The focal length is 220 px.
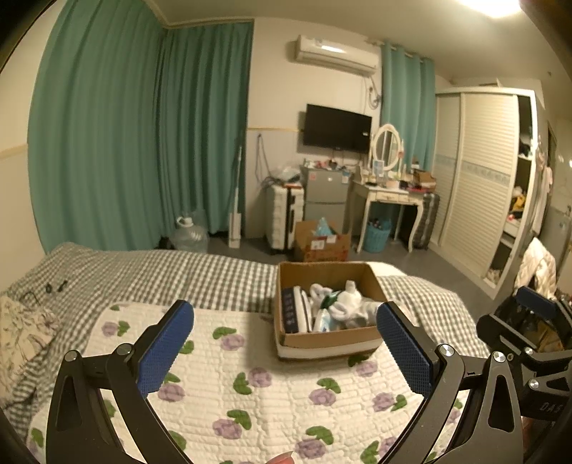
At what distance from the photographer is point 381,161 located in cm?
213.5

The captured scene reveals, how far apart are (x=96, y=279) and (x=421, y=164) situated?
3081 millimetres

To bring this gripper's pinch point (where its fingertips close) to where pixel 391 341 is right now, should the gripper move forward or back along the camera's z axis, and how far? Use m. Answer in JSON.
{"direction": "back", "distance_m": 0.043}

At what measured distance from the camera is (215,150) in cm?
202.3

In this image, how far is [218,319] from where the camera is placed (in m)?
0.443

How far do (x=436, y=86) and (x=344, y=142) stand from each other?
1.683 meters

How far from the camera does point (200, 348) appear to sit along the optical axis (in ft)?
1.227

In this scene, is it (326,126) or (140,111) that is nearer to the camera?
(140,111)

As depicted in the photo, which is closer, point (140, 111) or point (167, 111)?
point (140, 111)

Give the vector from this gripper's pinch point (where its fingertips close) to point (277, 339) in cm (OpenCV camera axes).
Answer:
(-1.1, 14.7, 24.4)

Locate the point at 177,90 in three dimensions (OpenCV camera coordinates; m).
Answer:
(-1.068, -1.511, 1.654)

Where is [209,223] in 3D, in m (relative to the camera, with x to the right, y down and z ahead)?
(-0.797, -0.171, 2.279)

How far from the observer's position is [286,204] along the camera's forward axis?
6.151ft

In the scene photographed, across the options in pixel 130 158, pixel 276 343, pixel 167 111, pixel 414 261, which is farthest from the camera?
pixel 414 261

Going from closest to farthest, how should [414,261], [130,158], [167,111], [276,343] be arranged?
[276,343]
[130,158]
[167,111]
[414,261]

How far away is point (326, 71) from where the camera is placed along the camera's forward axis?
1.763 meters

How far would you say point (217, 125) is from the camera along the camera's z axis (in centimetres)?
192.8

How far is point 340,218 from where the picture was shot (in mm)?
2080

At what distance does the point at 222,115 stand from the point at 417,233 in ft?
8.128

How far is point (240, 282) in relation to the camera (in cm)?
55.3

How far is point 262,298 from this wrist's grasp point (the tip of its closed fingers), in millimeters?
406

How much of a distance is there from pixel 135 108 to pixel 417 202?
2.805 metres

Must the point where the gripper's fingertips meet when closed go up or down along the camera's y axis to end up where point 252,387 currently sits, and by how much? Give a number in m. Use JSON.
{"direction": "down", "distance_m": 0.223}

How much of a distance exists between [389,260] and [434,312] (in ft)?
5.810

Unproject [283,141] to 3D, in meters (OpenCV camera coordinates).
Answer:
(-0.001, -0.975, 2.037)

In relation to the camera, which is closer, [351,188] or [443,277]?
[443,277]

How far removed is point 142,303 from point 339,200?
6.100ft
